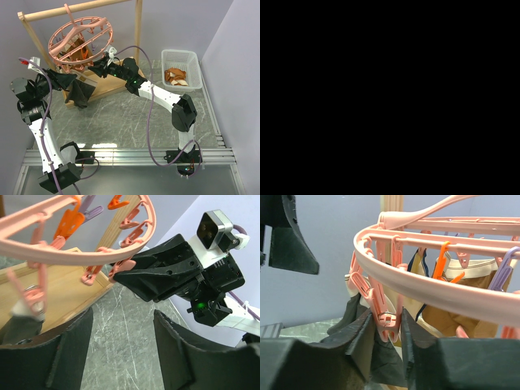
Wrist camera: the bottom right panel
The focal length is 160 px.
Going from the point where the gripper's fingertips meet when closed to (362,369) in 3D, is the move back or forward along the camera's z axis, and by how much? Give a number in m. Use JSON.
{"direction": "back", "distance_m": 0.063}

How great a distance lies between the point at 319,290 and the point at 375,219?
0.305 metres

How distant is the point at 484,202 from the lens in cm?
51.4

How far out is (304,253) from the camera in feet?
0.612

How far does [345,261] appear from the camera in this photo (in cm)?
52.5

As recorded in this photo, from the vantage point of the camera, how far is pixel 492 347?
3.3 cm

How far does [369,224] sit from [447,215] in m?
0.281

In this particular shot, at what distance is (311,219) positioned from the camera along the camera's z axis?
1.417 feet

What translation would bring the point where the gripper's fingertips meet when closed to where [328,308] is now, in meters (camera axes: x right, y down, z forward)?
(-0.241, 0.047, 0.460)

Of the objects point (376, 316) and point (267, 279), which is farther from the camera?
point (267, 279)

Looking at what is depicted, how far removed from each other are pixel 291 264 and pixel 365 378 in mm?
168

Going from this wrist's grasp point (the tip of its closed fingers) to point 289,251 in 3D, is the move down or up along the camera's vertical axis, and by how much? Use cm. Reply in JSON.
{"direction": "up", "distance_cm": 6.8}

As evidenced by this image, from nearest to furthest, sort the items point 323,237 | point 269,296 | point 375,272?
point 375,272 < point 323,237 < point 269,296

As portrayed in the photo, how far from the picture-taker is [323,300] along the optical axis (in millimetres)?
585

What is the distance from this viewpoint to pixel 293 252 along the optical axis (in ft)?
0.624

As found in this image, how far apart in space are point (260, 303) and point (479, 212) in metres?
0.808

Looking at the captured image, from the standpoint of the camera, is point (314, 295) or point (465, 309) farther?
point (314, 295)

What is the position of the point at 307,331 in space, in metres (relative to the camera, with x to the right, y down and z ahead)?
(-0.312, 0.144, 0.576)

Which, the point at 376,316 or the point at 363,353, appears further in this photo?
the point at 376,316

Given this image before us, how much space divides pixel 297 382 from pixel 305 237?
0.505 metres

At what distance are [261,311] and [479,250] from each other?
2.233ft

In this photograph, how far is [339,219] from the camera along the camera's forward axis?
1.478 feet

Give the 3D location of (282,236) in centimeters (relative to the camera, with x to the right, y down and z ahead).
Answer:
(-13.4, -6.8, 19.2)

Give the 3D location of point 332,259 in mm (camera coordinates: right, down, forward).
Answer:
(-193, -102, 510)

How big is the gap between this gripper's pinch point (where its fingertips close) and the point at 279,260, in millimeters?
155

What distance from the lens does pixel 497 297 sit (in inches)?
2.73

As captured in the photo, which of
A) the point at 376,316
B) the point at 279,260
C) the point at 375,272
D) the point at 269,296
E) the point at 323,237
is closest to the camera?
the point at 375,272
